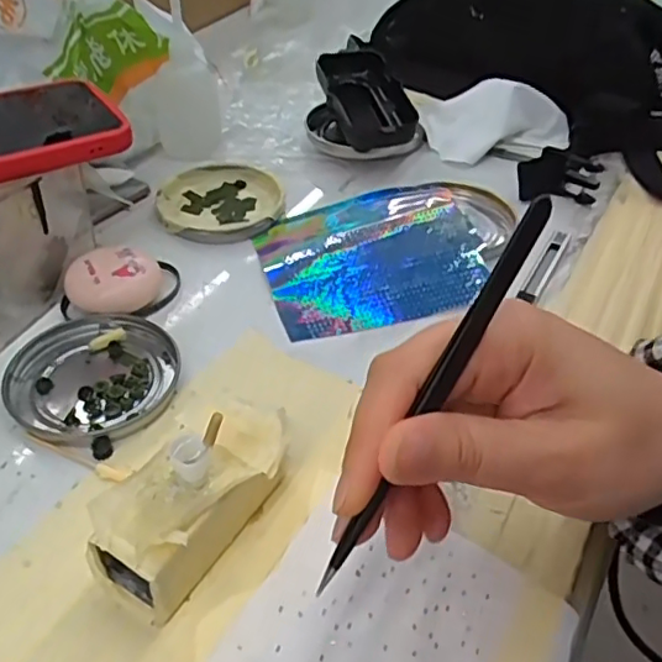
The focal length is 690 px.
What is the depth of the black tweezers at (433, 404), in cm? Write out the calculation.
Edge pixels: (549, 198), (316, 592)
Physical size parallel to the image plane ≈ 13.4 cm
Size in pixels = sqrt((549 - 316)^2 + (592 - 198)^2) = 458 px
Depth = focal length * physical size / size in pixels = 690 * 13.4 / 458 = 20.2 cm
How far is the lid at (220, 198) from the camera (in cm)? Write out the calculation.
Edge pixels: (155, 203), (285, 203)
Physical size parallel to the image plane ≈ 8.5 cm
Size in pixels = 285 - 155 = 130 px
Depth = focal length * physical size / size in pixels = 690 * 8.5 / 130 = 45.1 cm
